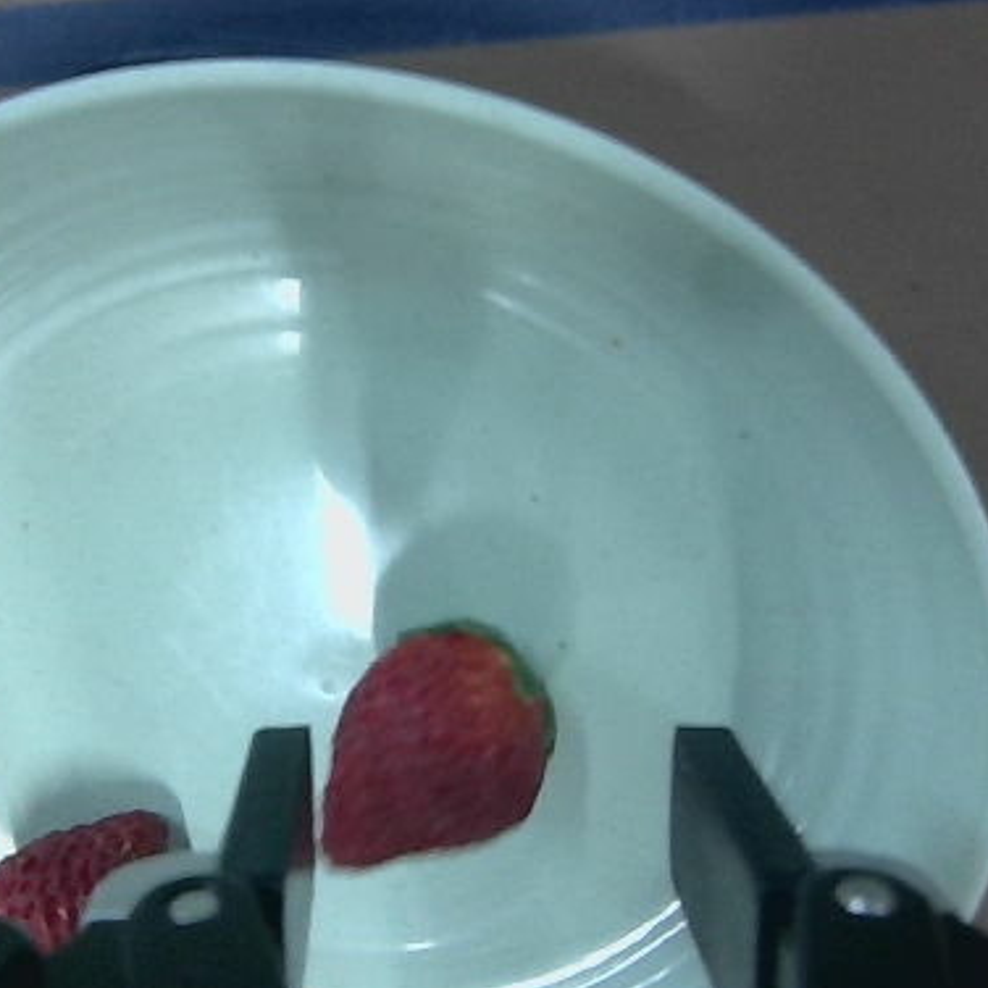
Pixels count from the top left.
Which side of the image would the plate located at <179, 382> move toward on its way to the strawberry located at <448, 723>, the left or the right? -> Right.
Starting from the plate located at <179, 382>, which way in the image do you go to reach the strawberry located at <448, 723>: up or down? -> Down.
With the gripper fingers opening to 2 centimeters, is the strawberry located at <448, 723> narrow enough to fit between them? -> No.
